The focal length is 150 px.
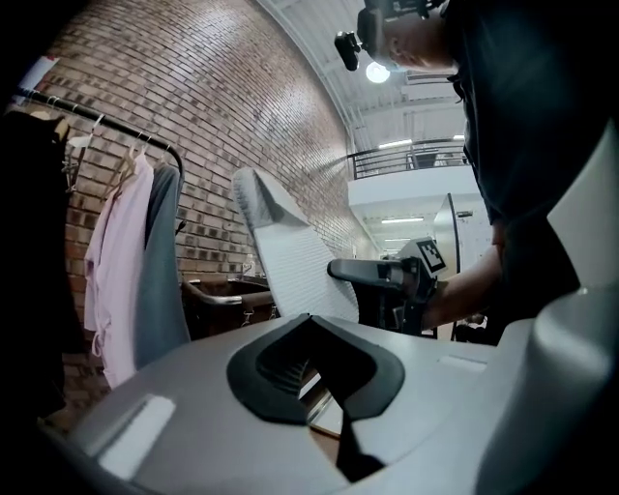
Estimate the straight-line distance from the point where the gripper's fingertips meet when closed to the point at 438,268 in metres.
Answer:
0.206

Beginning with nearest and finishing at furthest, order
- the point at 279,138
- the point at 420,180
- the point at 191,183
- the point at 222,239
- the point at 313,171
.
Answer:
the point at 191,183, the point at 222,239, the point at 279,138, the point at 313,171, the point at 420,180

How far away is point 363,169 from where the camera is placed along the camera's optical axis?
128.88 inches

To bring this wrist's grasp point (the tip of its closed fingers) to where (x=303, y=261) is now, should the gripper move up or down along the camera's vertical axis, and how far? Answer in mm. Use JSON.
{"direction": "up", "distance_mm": 34}

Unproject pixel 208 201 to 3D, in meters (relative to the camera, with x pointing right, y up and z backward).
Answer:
(-0.542, 0.239, -0.676)

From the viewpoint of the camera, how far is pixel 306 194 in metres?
1.562

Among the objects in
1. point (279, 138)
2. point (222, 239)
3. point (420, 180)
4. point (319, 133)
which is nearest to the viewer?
point (222, 239)

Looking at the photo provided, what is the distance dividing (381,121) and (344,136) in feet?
5.031

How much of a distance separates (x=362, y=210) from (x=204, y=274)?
343.4 cm

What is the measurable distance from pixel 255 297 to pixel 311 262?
301 millimetres

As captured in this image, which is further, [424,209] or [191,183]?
[424,209]

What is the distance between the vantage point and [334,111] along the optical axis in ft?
9.479

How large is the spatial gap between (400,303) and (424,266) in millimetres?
64

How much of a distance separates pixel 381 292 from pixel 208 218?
832mm

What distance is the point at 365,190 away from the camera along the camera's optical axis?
2.991 metres

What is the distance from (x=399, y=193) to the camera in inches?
102.59

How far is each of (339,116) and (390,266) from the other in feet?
16.212

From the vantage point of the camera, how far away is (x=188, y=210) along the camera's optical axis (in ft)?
1.918

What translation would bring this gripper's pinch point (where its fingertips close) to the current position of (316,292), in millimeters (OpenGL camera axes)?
(1, -1, -54)

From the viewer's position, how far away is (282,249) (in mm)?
170

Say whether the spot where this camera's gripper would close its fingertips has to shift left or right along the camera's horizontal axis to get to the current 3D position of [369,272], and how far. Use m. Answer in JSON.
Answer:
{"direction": "right", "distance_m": 0.075}

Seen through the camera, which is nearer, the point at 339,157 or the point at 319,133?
the point at 319,133

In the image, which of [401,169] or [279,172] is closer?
[279,172]

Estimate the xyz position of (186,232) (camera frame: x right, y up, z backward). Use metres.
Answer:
(-0.591, 0.064, -0.578)

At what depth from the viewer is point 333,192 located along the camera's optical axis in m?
2.321

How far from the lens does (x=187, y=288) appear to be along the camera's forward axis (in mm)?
393

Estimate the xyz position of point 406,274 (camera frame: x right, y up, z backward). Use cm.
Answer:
(14.0, -4.1, -18.5)
